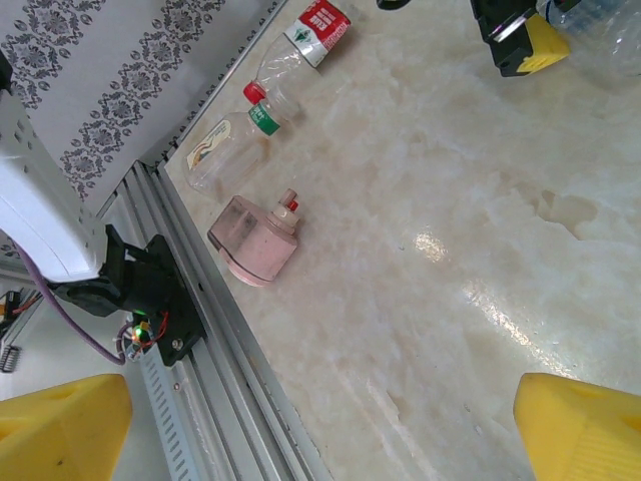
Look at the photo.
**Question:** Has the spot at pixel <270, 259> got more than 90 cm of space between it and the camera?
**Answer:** nope

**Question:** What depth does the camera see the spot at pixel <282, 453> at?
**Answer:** 35.9 cm

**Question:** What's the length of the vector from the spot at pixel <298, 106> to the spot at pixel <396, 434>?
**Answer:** 38.4 cm

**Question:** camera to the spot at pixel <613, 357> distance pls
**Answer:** 24.2 cm

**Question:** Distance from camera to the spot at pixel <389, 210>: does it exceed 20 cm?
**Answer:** yep

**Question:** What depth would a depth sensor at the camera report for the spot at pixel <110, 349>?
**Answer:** 57.8 cm

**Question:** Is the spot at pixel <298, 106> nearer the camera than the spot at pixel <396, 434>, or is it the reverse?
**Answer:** the spot at pixel <396, 434>

